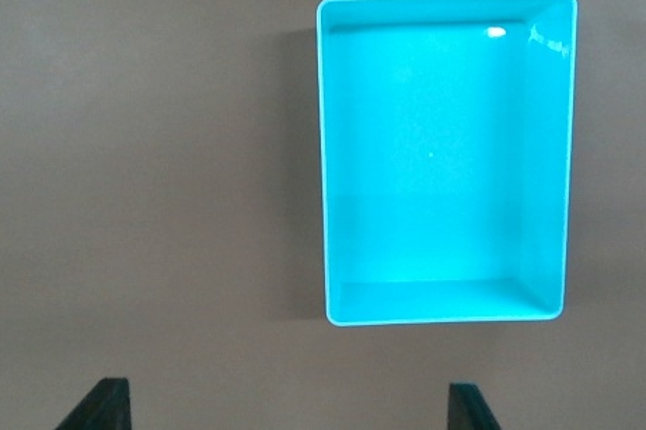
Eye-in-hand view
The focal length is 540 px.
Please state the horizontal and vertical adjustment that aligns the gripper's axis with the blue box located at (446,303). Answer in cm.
right 14.0; down 10.2
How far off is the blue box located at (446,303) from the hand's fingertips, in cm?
44.3
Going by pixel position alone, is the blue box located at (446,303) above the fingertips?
yes
